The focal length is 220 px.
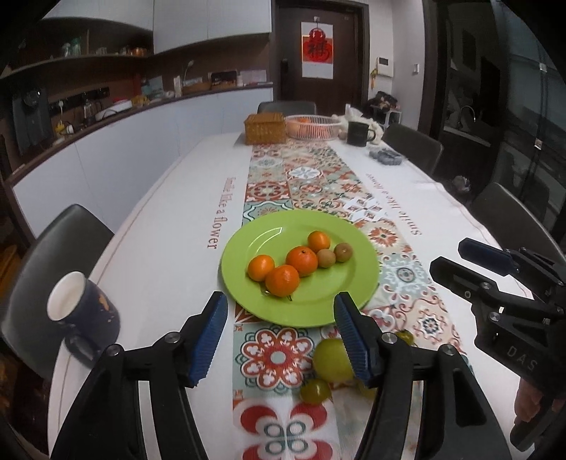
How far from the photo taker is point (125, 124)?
0.903m

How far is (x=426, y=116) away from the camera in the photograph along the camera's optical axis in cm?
131.0

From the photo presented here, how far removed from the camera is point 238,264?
29.3 centimetres

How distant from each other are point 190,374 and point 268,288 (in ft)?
0.628

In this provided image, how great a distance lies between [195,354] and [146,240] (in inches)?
14.62

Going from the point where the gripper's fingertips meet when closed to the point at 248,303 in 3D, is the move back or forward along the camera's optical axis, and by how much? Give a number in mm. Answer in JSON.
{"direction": "forward", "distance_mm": 111}

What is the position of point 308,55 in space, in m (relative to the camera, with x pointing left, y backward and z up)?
(-0.281, -1.594, 1.872)

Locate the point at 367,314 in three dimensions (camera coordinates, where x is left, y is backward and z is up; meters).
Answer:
(-0.108, -0.244, -0.091)

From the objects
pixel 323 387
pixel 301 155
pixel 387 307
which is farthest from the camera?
pixel 301 155

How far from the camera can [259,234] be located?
0.343 meters

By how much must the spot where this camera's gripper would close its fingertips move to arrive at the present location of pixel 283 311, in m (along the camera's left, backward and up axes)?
(-0.003, -0.106, -0.045)

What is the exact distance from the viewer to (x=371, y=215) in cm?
40.7

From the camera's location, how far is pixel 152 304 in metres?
0.258

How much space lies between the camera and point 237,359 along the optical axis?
0.207 metres

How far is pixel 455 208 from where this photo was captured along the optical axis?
43.7 cm

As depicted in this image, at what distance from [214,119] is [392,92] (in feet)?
5.901

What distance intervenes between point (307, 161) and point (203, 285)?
1.613ft

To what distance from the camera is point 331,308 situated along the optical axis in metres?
0.237

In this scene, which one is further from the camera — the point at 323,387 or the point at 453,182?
the point at 453,182

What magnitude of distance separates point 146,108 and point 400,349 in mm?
1720

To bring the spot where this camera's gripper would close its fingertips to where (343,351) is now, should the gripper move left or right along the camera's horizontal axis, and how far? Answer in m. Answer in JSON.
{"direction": "right", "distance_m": 0.056}

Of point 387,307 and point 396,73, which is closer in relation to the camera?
point 387,307

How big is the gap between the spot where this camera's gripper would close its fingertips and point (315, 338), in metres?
0.127

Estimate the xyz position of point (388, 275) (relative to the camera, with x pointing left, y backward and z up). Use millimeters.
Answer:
(-159, -289, -51)

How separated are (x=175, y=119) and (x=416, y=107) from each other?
83.98 inches

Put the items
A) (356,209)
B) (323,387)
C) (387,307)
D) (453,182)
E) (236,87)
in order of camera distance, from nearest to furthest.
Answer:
(323,387), (387,307), (356,209), (236,87), (453,182)

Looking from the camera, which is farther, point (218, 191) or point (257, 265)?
point (218, 191)
